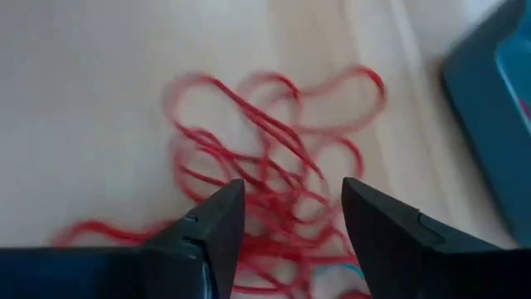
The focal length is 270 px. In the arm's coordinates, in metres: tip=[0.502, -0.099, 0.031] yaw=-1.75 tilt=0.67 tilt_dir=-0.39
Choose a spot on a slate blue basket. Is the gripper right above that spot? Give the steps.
Slate blue basket: at (487, 65)
Going straight down, the gripper lands at: (275, 202)
Error right in the image ≈ 0.103 m
Error up in the image ≈ 0.066 m
Image right, in the arm's axes = (cos(yaw), sin(yaw)) = (cos(-1.75), sin(-1.75)) = (-0.178, -0.984)
Image up, in the arm's axes = (-sin(yaw), cos(yaw)) = (0.984, -0.178)
Move = error right * image right + error up * image up = 0.103 * (-0.178, -0.984) + 0.066 * (0.984, -0.178) = (0.047, -0.113) m
Target = tip + move = (0.502, -0.099) + (0.047, -0.113) = (0.549, -0.212) m
Length of the move = sqrt(0.047^2 + (-0.113)^2) = 0.122 m
Lined up (within 0.02 m)? 0.122 >= 0.02, so no
